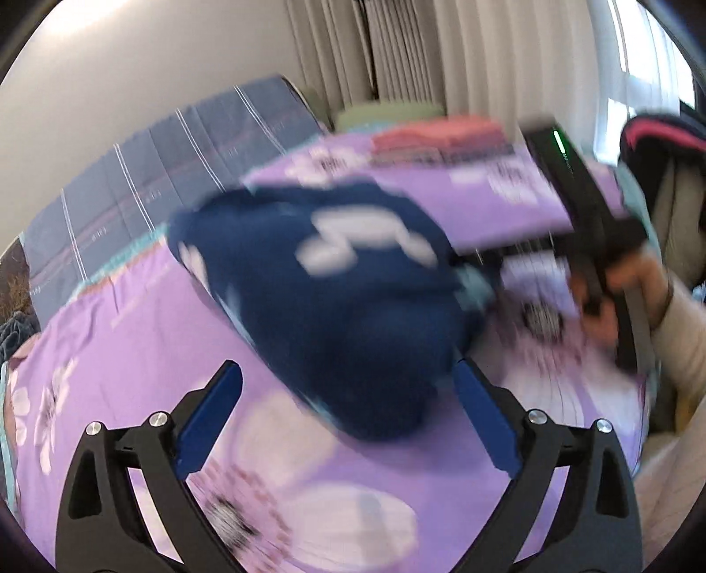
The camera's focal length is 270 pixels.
the purple flowered bed cover at (132,334) further from lens than point (229,147)
Answer in JSON.
=> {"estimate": false}
Where along the depth axis is point (543,113), counting from the camera, in metres? Answer in JSON.
=> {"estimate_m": 0.689}
How far is point (256,362) from me, looking through this camera, in metres? Answer in JSON.
=> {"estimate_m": 0.217}
which of point (229,338) and point (560,401) does the camera see from farther away
Answer in JSON.
=> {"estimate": "point (229,338)"}
distance point (229,147) and the purple flowered bed cover at (132,334)
Answer in metres. Answer in JSON.
=> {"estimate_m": 0.939}
